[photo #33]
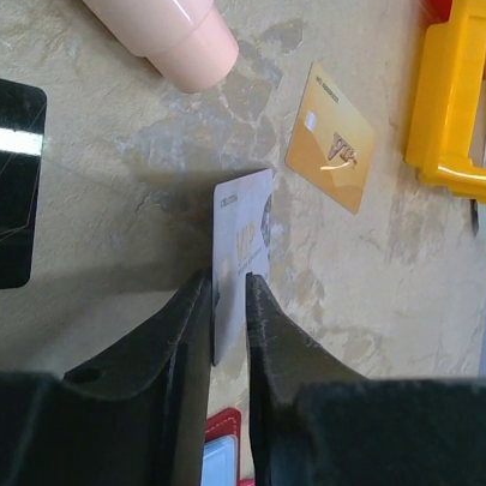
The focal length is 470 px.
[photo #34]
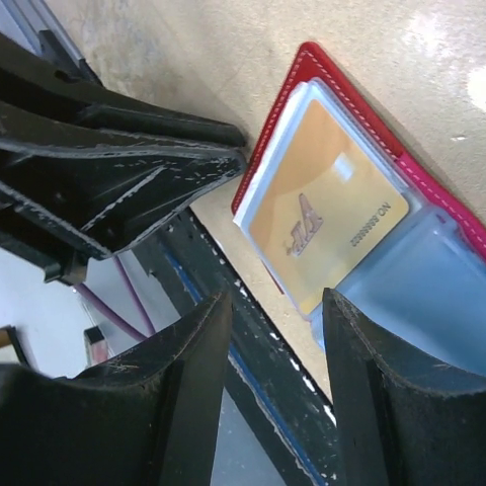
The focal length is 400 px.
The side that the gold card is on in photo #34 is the right.
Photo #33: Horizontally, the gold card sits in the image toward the right.
